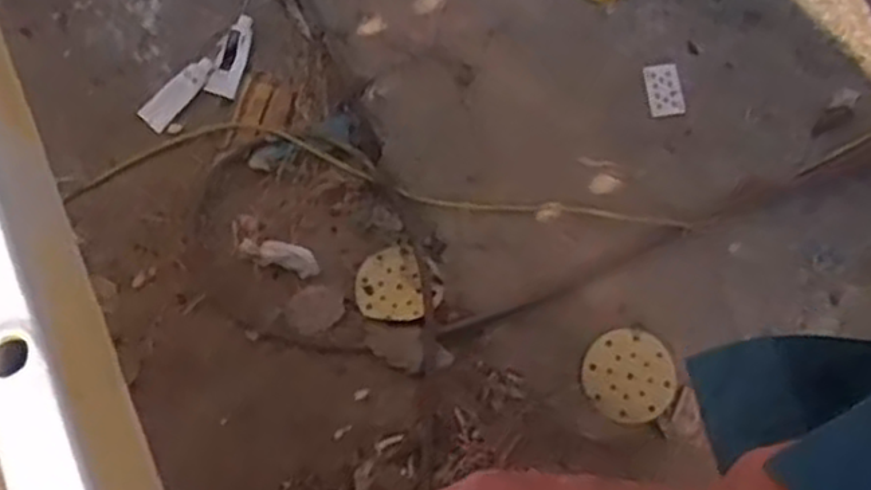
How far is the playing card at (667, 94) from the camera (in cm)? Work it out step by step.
Edges: (659, 64), (669, 117)
True span ~ 9.1 cm
Span in pixels = sqrt((669 - 659)**2 + (117 - 64)**2) = 54 px
Focal length ~ 930 px
Depth = focal length * true span / span in pixels = 930 * 9.1 / 54 = 156.7 cm
